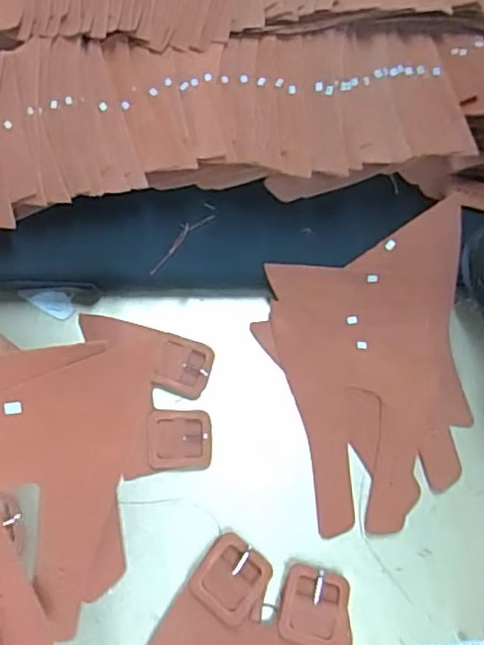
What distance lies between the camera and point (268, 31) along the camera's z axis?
0.576 metres

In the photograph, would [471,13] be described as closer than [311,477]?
No

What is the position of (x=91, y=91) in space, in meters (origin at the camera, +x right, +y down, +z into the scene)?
(-0.133, -0.205, 0.550)

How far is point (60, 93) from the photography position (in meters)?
0.546

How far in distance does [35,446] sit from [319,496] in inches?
10.91

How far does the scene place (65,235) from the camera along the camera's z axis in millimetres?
531

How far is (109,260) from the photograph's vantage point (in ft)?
1.753

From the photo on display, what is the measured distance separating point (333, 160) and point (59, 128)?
0.775 ft

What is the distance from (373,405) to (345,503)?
8.3cm

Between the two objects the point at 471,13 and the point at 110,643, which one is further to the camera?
the point at 471,13

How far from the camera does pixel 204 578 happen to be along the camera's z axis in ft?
1.570

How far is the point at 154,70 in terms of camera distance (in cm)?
56.4

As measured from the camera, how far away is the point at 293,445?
54.2cm

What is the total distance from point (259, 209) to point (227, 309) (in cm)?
9.4

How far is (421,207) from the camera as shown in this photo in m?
0.567

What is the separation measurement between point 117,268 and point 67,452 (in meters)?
0.237

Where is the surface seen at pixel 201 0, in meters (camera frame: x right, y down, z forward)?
(-0.038, -0.303, 0.588)

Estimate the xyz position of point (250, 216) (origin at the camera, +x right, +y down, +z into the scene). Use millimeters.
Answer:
(7, -95, 567)

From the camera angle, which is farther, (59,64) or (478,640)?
(59,64)

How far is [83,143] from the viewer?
535 millimetres

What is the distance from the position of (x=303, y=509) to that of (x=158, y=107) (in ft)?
1.179

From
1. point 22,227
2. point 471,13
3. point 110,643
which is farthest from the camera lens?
point 471,13

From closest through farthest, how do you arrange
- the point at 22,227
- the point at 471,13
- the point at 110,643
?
the point at 110,643 < the point at 22,227 < the point at 471,13
